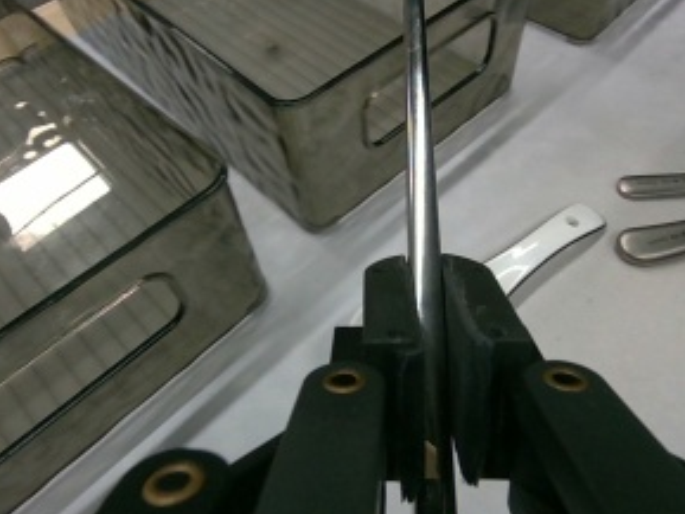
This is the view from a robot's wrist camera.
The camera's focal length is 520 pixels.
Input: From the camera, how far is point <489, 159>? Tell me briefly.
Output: 0.26 metres from the camera.
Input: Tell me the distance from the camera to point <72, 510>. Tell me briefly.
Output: Close to 0.18 metres.
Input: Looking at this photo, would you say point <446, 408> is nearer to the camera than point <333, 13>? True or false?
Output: True.
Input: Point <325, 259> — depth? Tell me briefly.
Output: 0.23 metres, roughly.
